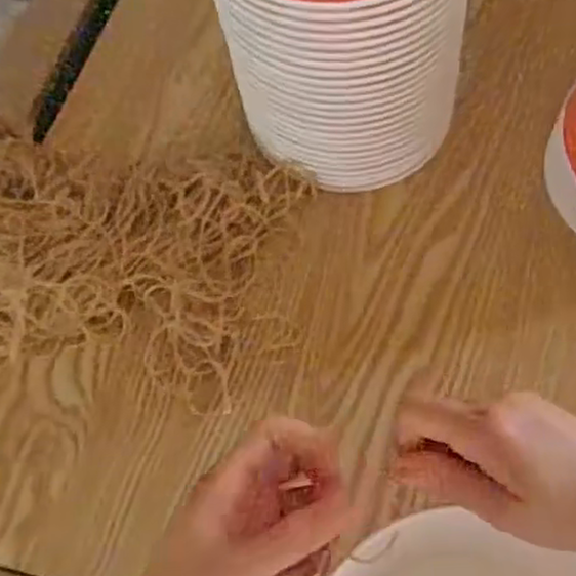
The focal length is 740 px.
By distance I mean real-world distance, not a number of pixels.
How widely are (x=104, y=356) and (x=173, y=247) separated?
0.295ft

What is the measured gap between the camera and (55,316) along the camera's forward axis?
1.778 feet

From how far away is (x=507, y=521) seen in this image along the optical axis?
30.1cm

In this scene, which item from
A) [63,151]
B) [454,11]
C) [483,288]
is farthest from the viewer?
[63,151]

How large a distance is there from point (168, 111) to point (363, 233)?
19.6 cm

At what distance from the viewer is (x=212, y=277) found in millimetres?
546

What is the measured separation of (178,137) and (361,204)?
15.7cm

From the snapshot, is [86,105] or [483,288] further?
[86,105]

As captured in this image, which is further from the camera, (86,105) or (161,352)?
(86,105)

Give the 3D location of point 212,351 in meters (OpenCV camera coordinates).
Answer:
(-0.050, 0.044, 0.529)

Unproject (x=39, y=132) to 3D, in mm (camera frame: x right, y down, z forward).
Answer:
(-192, -122, 623)

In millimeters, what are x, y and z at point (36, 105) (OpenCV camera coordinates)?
(-199, -147, 638)

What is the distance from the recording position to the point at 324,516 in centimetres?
34.7

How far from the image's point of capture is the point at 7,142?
1.967 ft

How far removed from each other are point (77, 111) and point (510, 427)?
18.39 inches

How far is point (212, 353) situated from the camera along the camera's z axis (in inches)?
20.80

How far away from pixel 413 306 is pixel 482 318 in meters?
0.051

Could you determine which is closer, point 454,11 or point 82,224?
point 454,11

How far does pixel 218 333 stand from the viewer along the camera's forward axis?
1.742 feet

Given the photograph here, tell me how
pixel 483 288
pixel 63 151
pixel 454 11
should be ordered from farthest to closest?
pixel 63 151 > pixel 483 288 > pixel 454 11

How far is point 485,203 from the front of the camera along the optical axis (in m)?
0.562

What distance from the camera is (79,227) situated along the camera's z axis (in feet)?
1.824

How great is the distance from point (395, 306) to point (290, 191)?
11.9 cm
